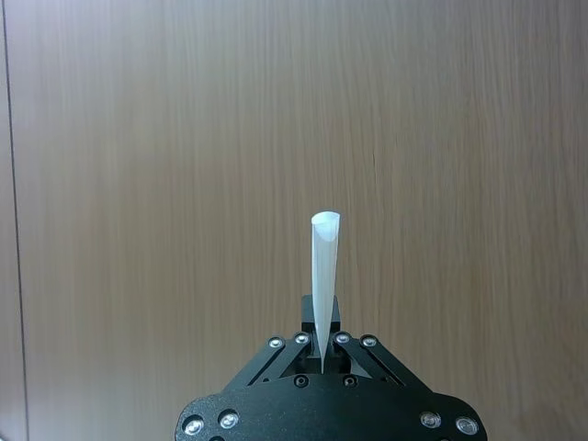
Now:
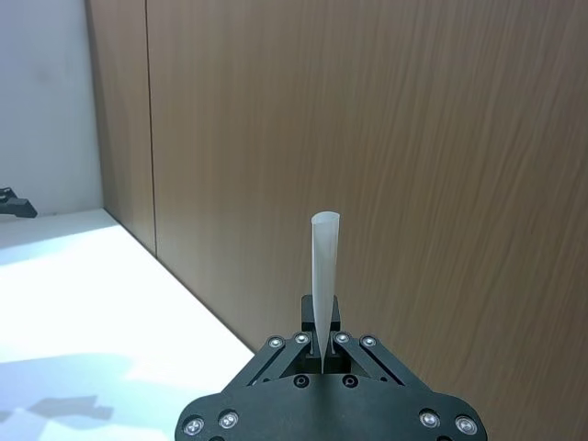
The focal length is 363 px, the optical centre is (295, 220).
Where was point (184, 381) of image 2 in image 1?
out of view
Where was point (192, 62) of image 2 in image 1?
[66, 225]
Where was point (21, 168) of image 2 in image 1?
out of view
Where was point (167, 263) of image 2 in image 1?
out of view
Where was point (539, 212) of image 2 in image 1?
[421, 344]
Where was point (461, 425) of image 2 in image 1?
on the gripper
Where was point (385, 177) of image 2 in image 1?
[275, 327]
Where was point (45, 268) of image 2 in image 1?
out of view
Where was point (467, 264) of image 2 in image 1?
hidden
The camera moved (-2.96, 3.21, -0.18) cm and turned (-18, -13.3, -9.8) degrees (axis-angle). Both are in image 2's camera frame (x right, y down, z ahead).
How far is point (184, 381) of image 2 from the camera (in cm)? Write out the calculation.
Match in image 1: out of view, so can't triangulate
Depth ≈ 48.0 cm
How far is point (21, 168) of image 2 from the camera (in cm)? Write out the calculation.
Match in image 1: out of view, so can't triangulate
Depth ≈ 86.9 cm
